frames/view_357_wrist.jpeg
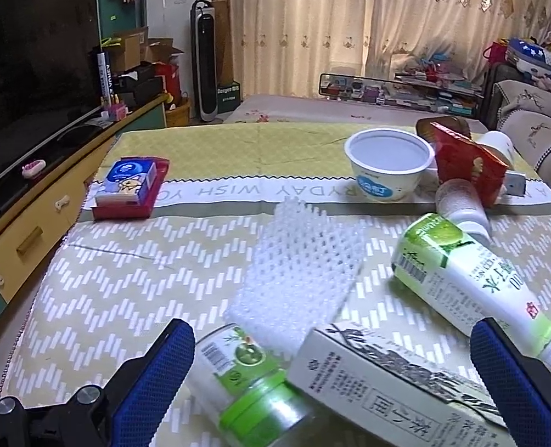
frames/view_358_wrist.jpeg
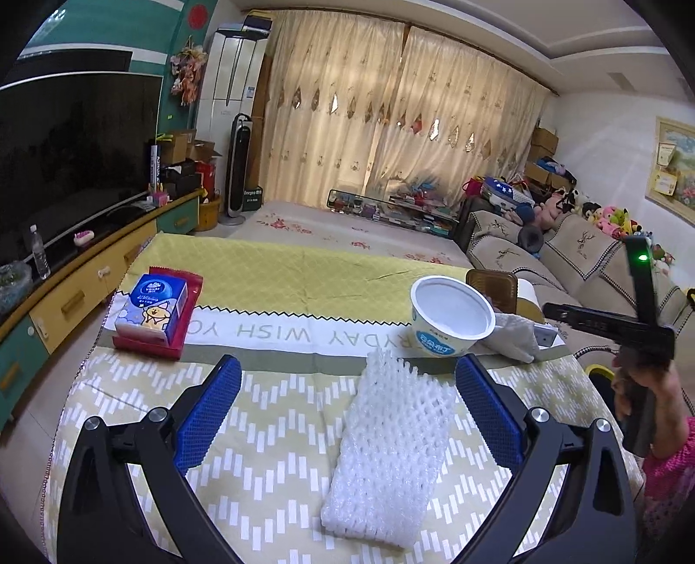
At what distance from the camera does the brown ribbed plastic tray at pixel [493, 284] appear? 28.8 cm
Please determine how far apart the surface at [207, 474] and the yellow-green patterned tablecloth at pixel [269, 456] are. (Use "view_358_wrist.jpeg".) 4.6 cm
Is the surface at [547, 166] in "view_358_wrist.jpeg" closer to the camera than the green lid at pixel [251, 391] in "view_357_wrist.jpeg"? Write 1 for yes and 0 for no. 0
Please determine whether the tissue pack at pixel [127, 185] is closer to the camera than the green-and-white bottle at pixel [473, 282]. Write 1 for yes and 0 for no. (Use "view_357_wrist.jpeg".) 0
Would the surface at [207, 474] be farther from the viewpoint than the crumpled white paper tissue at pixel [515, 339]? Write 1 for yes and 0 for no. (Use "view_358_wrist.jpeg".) 0
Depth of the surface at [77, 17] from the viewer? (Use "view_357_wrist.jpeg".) 140.0 cm
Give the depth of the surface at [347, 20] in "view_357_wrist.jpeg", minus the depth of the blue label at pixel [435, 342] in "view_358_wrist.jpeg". 219.0 cm
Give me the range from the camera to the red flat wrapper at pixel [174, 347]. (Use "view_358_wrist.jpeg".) 19.1 cm
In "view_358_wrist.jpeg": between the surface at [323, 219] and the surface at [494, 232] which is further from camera The surface at [323, 219]
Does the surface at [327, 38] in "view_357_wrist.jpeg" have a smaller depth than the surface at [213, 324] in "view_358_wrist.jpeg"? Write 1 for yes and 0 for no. 0
